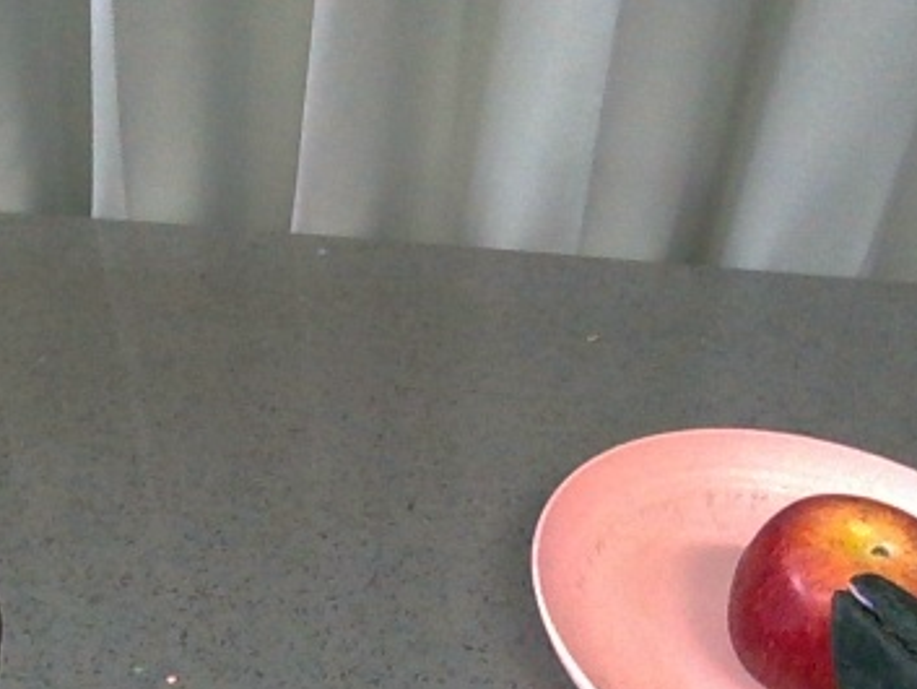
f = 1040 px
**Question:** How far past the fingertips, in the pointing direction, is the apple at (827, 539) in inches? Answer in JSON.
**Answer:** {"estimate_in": 8.4}

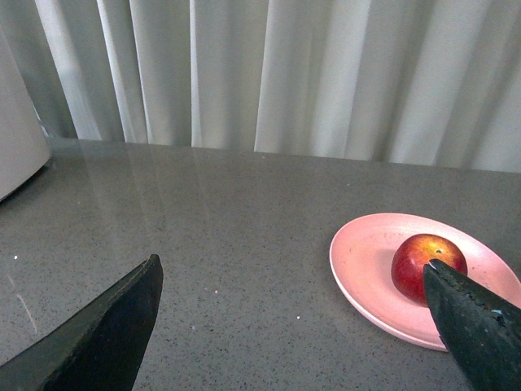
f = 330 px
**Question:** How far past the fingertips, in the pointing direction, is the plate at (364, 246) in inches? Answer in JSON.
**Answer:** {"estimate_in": 11.7}

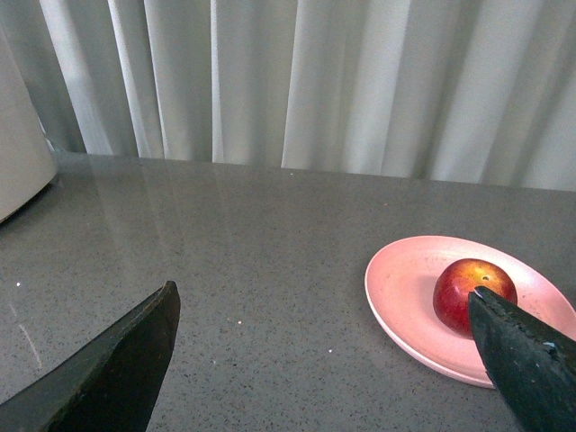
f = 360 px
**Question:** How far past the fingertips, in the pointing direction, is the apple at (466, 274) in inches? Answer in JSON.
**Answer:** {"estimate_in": 8.4}

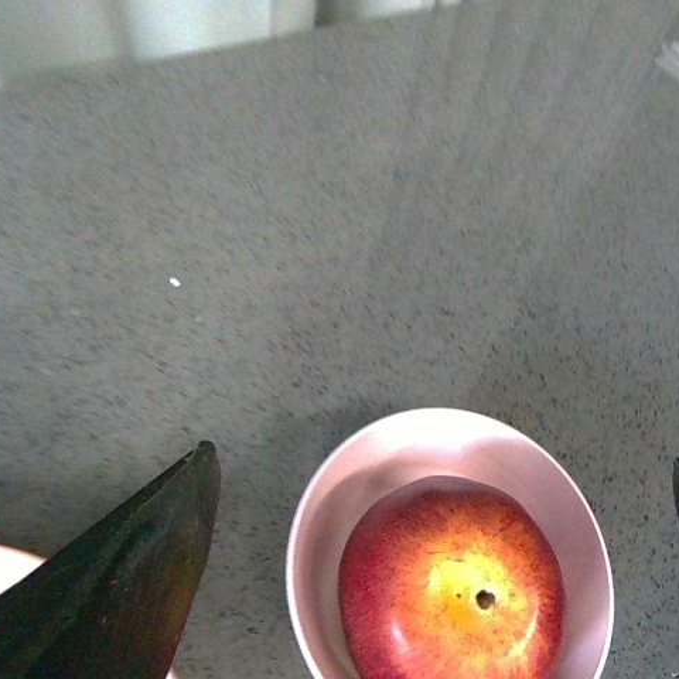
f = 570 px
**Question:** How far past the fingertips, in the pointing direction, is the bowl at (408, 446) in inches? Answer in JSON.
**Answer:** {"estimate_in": 3.9}

